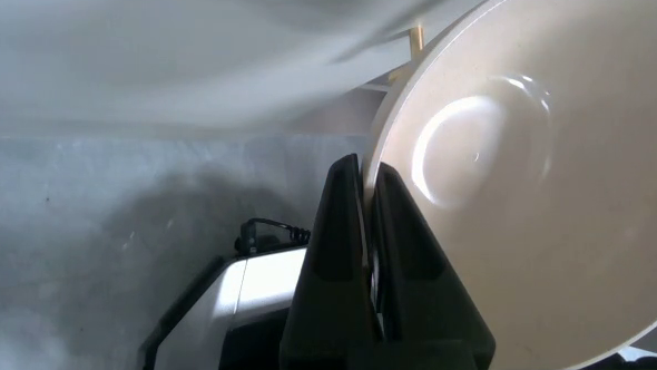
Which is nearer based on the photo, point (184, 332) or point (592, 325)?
point (592, 325)

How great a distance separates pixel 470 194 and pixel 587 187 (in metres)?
0.059

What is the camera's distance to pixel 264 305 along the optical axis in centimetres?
53.5

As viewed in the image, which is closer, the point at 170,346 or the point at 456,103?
the point at 456,103

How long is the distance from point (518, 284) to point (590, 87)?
10.0cm

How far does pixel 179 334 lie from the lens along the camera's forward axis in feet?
1.618

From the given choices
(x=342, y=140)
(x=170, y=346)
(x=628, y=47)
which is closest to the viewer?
(x=628, y=47)

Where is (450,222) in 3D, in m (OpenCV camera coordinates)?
(0.062, 0.019, 0.183)

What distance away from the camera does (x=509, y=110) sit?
0.567 feet

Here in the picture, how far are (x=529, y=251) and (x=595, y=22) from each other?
10.9 centimetres

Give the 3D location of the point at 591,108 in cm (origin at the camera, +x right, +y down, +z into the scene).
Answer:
(12.5, -3.6, 16.8)

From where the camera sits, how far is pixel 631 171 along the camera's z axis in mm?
170

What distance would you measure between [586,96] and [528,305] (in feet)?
0.339

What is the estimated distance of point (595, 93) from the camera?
0.164 m

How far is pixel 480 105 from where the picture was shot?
16.9 cm

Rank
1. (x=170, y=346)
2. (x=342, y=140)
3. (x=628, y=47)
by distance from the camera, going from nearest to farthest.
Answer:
(x=628, y=47), (x=170, y=346), (x=342, y=140)

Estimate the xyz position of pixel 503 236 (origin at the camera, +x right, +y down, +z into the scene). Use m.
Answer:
(0.093, 0.027, 0.188)

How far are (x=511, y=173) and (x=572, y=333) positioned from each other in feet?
0.264

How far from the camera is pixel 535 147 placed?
0.181 meters

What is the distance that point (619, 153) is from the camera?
17.1 cm

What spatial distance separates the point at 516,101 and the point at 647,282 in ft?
0.339

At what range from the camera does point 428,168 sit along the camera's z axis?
17.4cm
